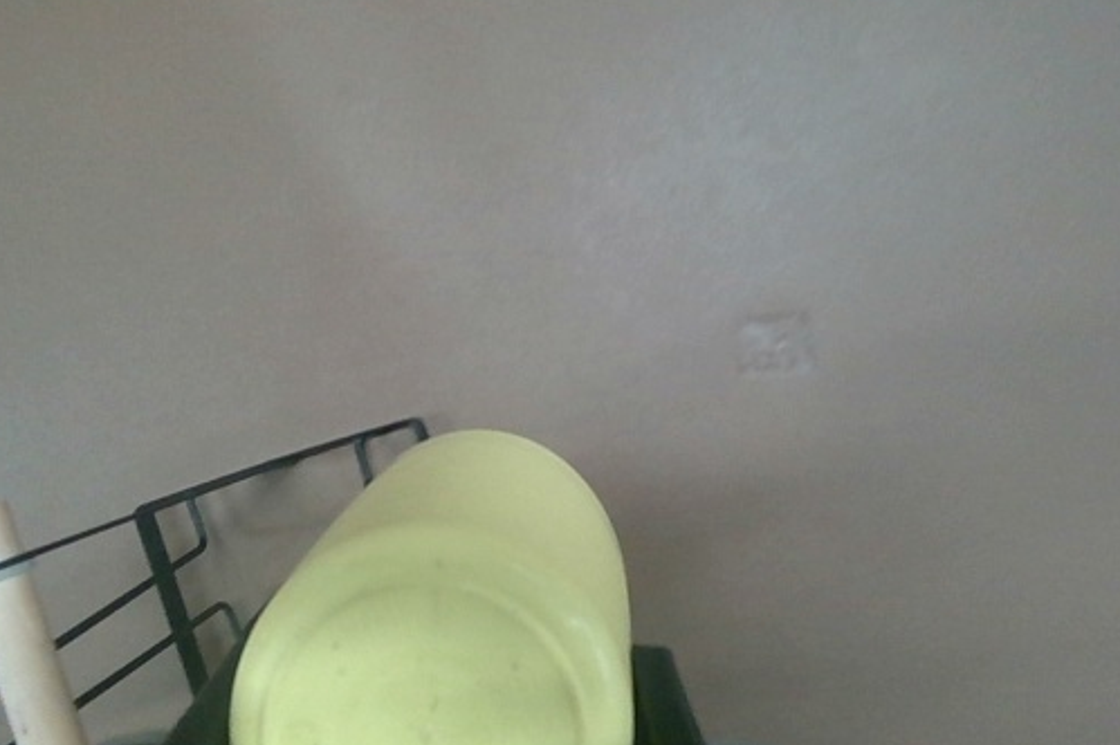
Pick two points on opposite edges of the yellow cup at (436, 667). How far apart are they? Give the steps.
Actual size ≈ 5.5 cm
Endpoints: (239, 667), (627, 667)
Size in pixels = 627 − 239 = 388 px
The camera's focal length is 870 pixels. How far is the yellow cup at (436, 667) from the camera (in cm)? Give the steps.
Distance from the camera = focal length × actual size ÷ size in pixels = 870 × 5.5 ÷ 388 = 12.3 cm
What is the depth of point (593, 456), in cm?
35.2
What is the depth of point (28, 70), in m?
0.39
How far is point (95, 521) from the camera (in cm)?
38.7
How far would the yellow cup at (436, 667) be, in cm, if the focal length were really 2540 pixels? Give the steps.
Distance from the camera = focal length × actual size ÷ size in pixels = 2540 × 5.5 ÷ 388 = 36.0 cm
